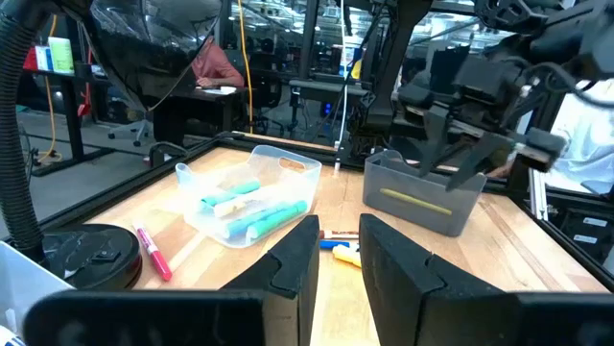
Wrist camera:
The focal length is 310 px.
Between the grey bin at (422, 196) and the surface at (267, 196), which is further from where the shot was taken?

the grey bin at (422, 196)

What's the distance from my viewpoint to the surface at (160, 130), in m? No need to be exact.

2.41 m

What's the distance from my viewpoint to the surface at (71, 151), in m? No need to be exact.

2.64 m

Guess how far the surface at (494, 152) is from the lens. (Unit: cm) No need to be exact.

35 cm

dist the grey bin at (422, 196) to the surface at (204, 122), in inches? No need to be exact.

79 in

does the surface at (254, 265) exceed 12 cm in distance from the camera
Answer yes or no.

no

